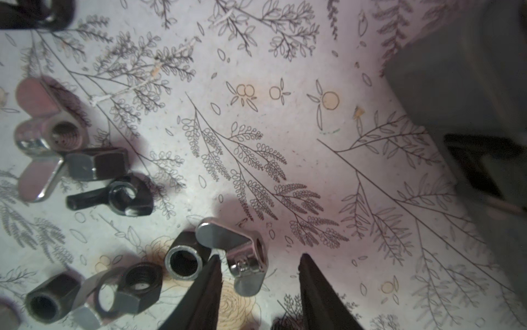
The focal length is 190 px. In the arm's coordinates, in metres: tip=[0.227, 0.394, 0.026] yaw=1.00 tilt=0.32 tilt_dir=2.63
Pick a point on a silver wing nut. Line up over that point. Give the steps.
Silver wing nut: pixel (237, 248)
Spot straight below the gripper: (258, 266)
Gap right in the picture ≈ -0.011 m
Gap up in the picture ≈ 0.010 m
Picture right, in the arm's axes = (cos(yaw), sin(yaw)) = (cos(1.00), sin(1.00)) = (0.540, 0.841)
Picture up, in the arm's axes = (-sin(yaw), cos(yaw)) = (-0.841, 0.540)
Move = gap right × picture right + gap up × picture up = -0.011 × (0.540, 0.841) + 0.010 × (-0.841, 0.540) = (-0.014, -0.004) m
New position = tip + move = (0.227, 0.394) + (-0.014, -0.004) = (0.213, 0.390) m
Length of the move = √((-0.014)² + (-0.004)²) = 0.015 m
Lined up already (within 0.02 m)? 0.015 < 0.02, so yes
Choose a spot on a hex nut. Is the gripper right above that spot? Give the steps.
Hex nut: pixel (184, 263)
Spot straight below the gripper: (258, 266)
Gap right in the picture ≈ -0.040 m
Gap up in the picture ≈ -0.002 m
Picture right, in the arm's axes = (cos(yaw), sin(yaw)) = (cos(1.00), sin(1.00)) = (0.540, 0.841)
Picture up, in the arm's axes = (-sin(yaw), cos(yaw)) = (-0.841, 0.540)
Move = gap right × picture right + gap up × picture up = -0.040 × (0.540, 0.841) + (-0.002) × (-0.841, 0.540) = (-0.020, -0.035) m
New position = tip + move = (0.227, 0.394) + (-0.020, -0.035) = (0.207, 0.359) m
Length of the move = √((-0.020)² + (-0.035)²) = 0.040 m
Lined up (within 0.02 m)? 0.040 ≥ 0.02, so no
